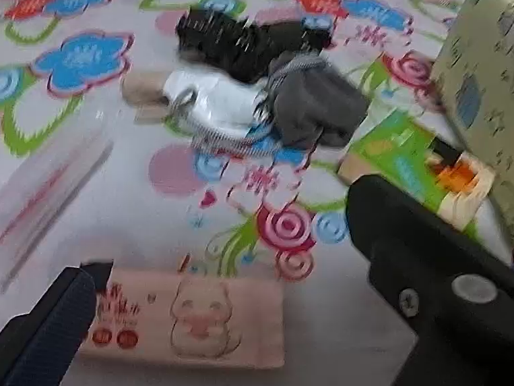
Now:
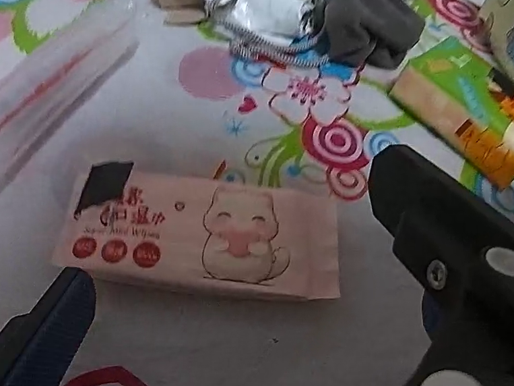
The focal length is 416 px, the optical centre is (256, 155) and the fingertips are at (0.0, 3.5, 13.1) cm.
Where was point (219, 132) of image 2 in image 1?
[184, 227]
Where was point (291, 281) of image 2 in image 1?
[243, 355]
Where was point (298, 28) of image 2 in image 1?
[254, 118]
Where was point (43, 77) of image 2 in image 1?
[33, 191]
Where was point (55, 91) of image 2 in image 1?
[45, 202]
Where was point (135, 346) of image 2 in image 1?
out of view
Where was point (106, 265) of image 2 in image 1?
[96, 348]
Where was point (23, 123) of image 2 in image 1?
[21, 232]
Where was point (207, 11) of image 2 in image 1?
[172, 109]
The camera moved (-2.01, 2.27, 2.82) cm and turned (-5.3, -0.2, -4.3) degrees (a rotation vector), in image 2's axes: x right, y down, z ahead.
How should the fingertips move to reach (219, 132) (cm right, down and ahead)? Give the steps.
Match in image 1: (184, 227)
Lens distortion: small
Corrected for the turn = (184, 227) rotated by (5.3, 0.2, 4.3) degrees = (183, 182)
Disparity in y = 182 - 132 = 50 px
Pixels from centre = 182 - 155 = 27 px
Depth = (focal length · move down - pixels from centre · move ahead) / disparity = (416 · 2.27 - 27 · 2.82) / 50 = (944.32 - 76.14) / 50 = 868.18 / 50 = 17.4 cm
Right of the camera = (x - centre x) · depth / focal length = (219 - 256) · 17.4 / 416 = -1.5 cm
Down from the camera = (y - centre y) · depth / focal length = (132 - 155) · 17.4 / 416 = -1.0 cm
From the fingertips = (right, down, depth) - fingertips = (-1.5, -1.0, 17.4) - (0.0, 3.5, 13.1) = (-1.5, -4.5, 4.3) cm
Between the fingers? no
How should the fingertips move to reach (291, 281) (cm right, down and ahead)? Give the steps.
Match in image 1: (243, 355)
Lens distortion: noticeable, but triangulation still works here
Corrected for the turn = (243, 355) rotated by (5.3, 0.2, 4.3) degrees = (232, 308)
Disparity in x = 232 - 291 = -59 px
Pixels from centre = 232 - 256 = -24 px
Depth = (focal length · move right - pixels from centre · move ahead) / disparity = (416 · (-2.01) - (-24) · 2.82) / (-59) = (-836.16 - (-67.68)) / (-59) = -768.48 / (-59) = 13.0 cm
Right of the camera ≈ 1.1 cm
Down from the camera ≈ 4.1 cm
From the fingertips = (right, down, depth) - fingertips = (1.1, 4.1, 13.0) - (0.0, 3.5, 13.1) = (1.1, 0.6, -0.1) cm
Between the fingers? yes
